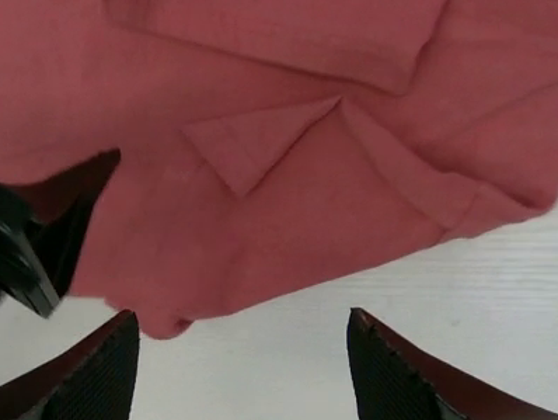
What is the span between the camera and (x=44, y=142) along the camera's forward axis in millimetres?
374

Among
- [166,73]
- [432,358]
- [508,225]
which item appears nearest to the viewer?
[432,358]

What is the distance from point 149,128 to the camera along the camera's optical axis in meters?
0.354

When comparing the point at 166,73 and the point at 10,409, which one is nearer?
the point at 10,409

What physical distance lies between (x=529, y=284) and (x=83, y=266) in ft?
0.945

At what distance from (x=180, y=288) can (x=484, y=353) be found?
19.6cm

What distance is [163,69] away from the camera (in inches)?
13.59

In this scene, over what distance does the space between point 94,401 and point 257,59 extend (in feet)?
0.864

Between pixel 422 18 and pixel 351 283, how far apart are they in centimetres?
15.4

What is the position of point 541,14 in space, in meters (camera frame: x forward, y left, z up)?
(0.288, -0.132, 0.098)

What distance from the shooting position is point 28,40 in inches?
14.31

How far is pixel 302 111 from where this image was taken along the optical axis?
326 millimetres

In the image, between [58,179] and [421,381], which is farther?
[58,179]

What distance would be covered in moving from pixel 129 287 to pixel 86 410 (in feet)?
0.960

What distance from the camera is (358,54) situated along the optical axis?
306mm

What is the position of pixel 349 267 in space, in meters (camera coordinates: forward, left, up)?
(0.337, -0.043, -0.035)

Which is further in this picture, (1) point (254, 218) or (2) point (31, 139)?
(2) point (31, 139)

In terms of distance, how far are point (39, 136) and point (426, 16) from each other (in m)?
0.258

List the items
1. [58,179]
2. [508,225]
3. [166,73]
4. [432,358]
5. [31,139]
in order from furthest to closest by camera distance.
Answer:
[31,139], [166,73], [508,225], [58,179], [432,358]

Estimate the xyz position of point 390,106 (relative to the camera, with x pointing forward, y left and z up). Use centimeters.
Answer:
(31.7, -6.2, 5.8)

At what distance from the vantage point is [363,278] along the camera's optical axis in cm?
34.0

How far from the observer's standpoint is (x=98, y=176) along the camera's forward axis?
239mm

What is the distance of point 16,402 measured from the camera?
8.2 centimetres
